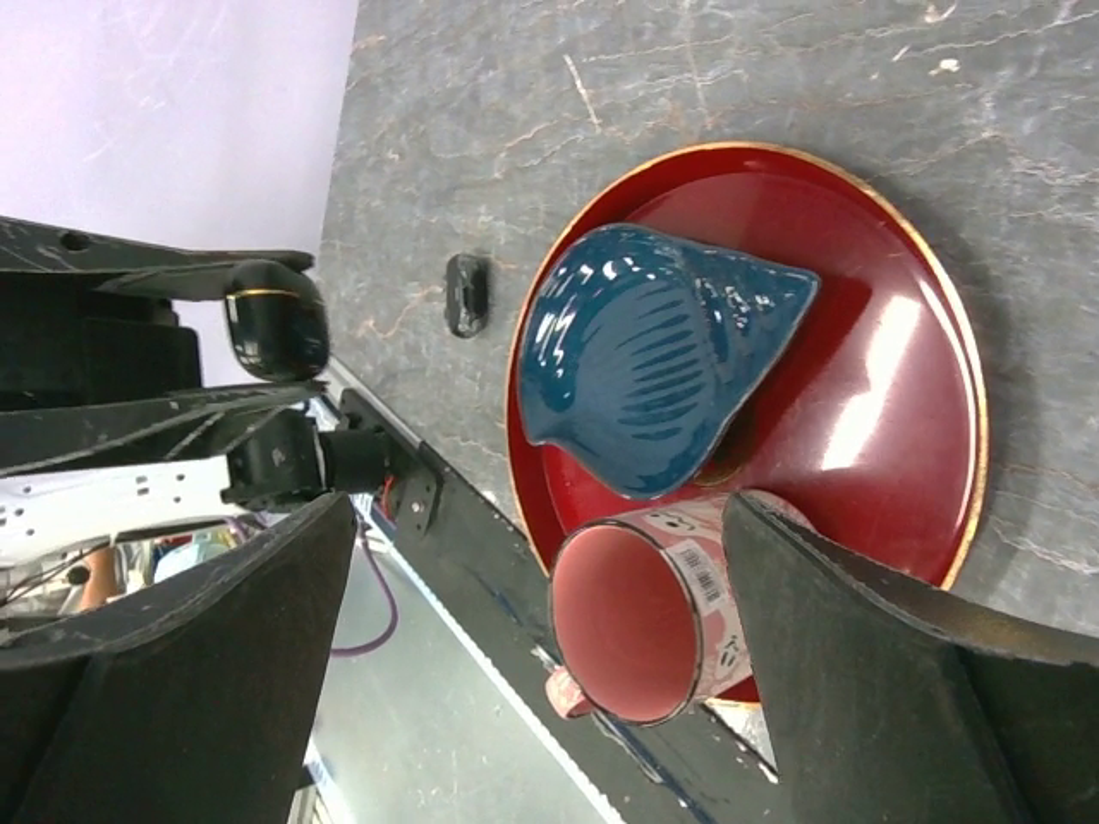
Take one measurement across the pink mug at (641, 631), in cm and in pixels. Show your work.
Actual size ≈ 8.3 cm
Opposite edges: (626, 514), (654, 721)
Size in the image = sqrt((654 - 626)^2 + (721 - 514)^2) = 209 px
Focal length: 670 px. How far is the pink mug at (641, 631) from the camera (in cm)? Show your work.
Distance from the camera = focal length * actual size / size in the image = 670 * 8.3 / 209 = 26.6 cm
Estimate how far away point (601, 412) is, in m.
0.413
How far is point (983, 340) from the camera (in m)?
0.283
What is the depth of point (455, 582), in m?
0.581
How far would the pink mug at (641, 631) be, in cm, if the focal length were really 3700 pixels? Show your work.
Distance from the camera = focal length * actual size / size in the image = 3700 * 8.3 / 209 = 146.9 cm
